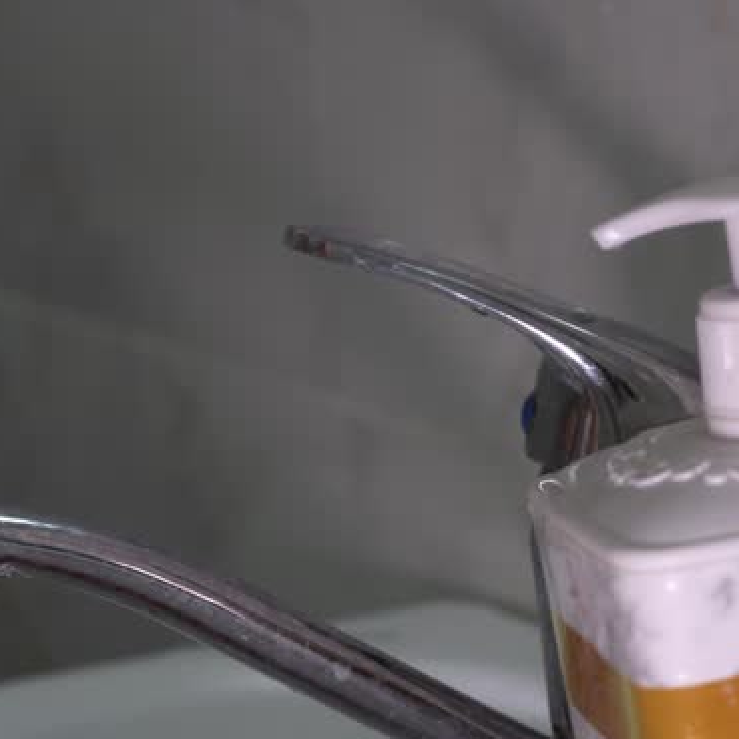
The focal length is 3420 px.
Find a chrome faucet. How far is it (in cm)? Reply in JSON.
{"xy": [304, 649], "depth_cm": 68.2}
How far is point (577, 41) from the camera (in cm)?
88.8
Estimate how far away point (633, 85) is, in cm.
86.0
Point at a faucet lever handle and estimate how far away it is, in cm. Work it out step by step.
Pixel: (557, 330)
Endpoints: (292, 225), (689, 414)
Size in the image = sqrt((689 - 292)^2 + (414 - 225)^2) = 440 px
True size ≈ 9.0 cm
Depth = focal length * true size / size in the image = 3420 * 9.0 / 440 = 70.0 cm
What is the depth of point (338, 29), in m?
1.031
